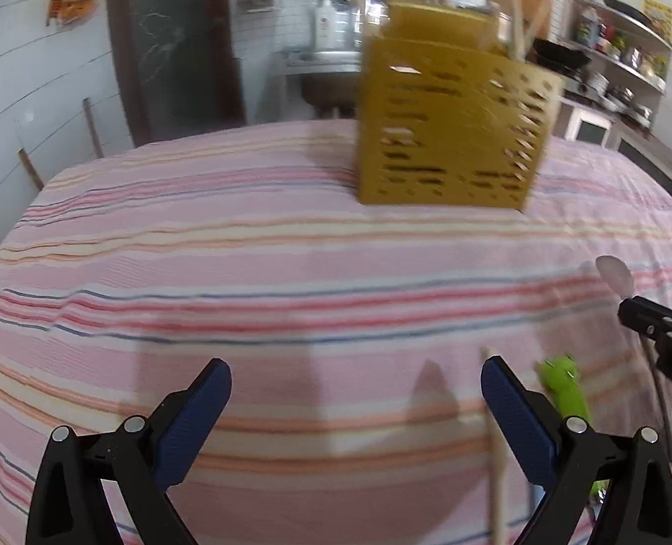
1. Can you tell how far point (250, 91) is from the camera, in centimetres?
123
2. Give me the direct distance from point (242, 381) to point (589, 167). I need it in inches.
19
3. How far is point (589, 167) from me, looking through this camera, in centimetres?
30
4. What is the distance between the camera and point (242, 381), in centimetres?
14
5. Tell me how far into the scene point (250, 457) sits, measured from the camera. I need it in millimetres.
111
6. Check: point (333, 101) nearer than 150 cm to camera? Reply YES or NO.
YES
